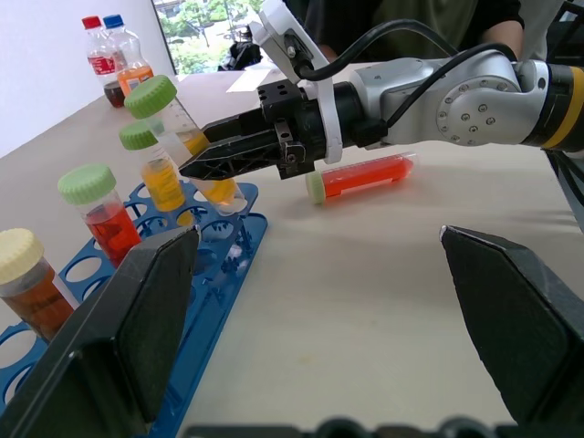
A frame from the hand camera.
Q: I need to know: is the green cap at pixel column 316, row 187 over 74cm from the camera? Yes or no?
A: no
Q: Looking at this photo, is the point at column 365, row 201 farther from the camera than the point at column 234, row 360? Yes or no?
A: yes
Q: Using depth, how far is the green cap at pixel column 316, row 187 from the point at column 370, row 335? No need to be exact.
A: 16cm
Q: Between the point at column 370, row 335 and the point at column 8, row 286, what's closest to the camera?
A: the point at column 8, row 286
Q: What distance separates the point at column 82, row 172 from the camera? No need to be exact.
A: 24cm
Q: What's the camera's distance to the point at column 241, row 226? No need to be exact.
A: 30cm
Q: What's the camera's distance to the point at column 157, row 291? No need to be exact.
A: 7cm
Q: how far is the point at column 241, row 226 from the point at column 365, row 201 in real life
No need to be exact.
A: 14cm
